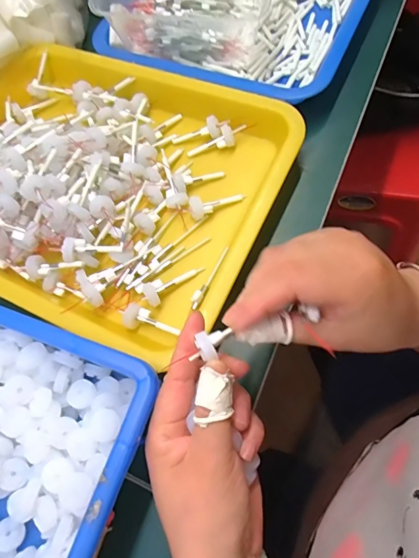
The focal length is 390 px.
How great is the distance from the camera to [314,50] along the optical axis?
404mm

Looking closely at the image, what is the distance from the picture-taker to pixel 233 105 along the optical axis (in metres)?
0.370

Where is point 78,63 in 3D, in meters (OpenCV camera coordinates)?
(-0.139, -0.228, 0.414)

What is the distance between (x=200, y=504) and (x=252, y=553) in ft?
0.170

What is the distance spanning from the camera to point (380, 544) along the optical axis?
244 millimetres

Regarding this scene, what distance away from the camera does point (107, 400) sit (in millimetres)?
279

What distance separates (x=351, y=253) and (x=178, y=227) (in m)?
0.175

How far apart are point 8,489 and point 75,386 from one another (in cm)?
8.1

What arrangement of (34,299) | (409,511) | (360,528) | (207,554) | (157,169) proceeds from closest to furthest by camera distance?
(207,554), (409,511), (360,528), (34,299), (157,169)

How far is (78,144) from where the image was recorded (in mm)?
346

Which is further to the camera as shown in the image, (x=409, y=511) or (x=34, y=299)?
(x=34, y=299)

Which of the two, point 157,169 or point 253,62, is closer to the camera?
point 157,169

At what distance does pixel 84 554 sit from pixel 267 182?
0.971 feet

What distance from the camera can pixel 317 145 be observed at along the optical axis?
14.52 inches

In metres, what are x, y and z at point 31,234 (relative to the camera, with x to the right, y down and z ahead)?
(-0.149, -0.037, 0.327)

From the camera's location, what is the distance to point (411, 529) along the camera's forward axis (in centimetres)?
23.3

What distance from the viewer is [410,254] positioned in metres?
0.688

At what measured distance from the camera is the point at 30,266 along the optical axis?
331mm

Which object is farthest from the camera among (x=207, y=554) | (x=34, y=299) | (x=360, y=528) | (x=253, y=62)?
(x=253, y=62)

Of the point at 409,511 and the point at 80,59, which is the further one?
the point at 80,59

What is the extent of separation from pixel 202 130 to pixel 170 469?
0.295 metres

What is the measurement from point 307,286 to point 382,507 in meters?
0.174

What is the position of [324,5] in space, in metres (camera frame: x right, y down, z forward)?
(0.126, -0.301, 0.429)
